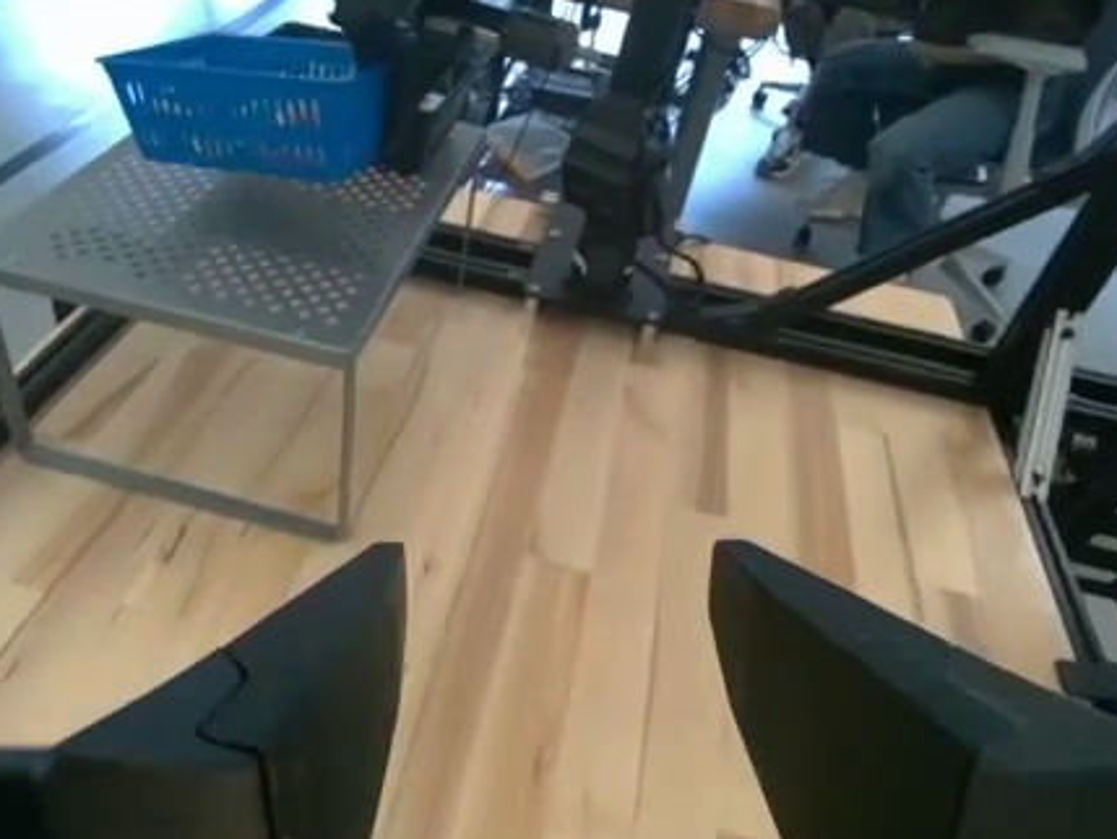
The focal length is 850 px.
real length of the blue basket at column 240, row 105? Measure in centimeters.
14.5 centimeters
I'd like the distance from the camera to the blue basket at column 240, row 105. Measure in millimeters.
445 millimeters
